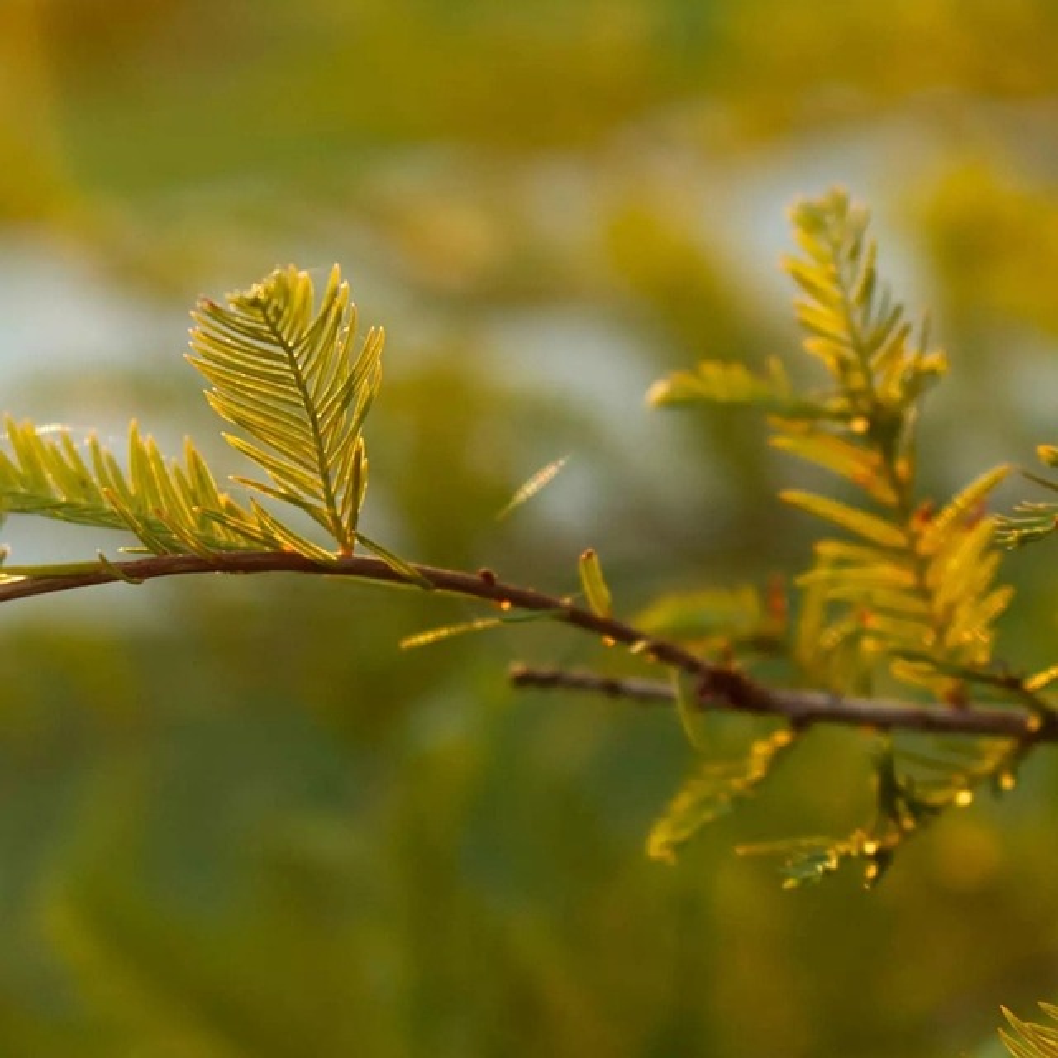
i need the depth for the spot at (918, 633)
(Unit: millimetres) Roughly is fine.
Along the camera's viewing axis, the spot at (918, 633) is 372 millimeters out.
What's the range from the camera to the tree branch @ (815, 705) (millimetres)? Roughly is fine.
The tree branch @ (815, 705) sits 362 millimeters from the camera.
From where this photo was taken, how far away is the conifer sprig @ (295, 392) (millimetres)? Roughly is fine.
The estimated depth of the conifer sprig @ (295, 392) from the camera is 310 millimeters.
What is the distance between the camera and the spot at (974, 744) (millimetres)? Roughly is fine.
Seen from the camera, the spot at (974, 744) lies at a depth of 376 millimeters.
